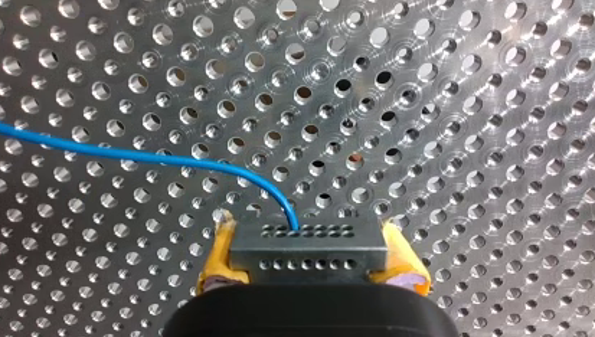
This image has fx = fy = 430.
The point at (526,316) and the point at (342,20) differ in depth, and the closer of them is the point at (342,20).
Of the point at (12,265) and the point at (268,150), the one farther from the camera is the point at (12,265).
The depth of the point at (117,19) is 8.2 in.
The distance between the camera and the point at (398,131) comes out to 8.7 in.
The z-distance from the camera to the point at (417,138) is 8.8 in.
